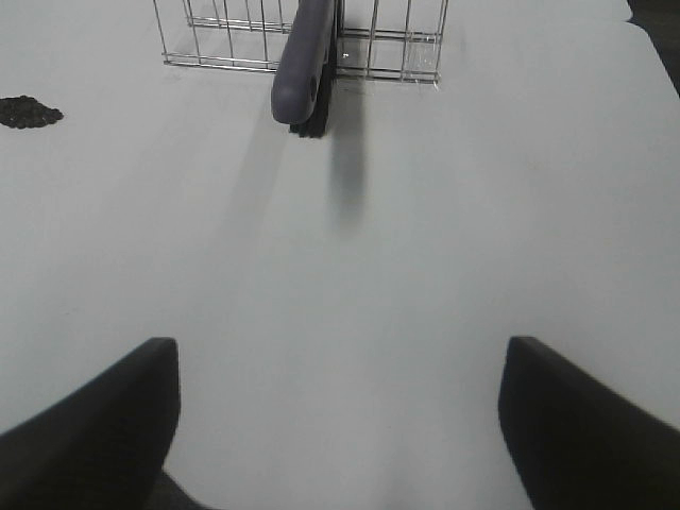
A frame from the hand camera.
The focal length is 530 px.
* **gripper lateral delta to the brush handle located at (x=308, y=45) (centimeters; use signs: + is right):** -1.6
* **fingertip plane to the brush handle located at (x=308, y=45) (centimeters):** 29.1
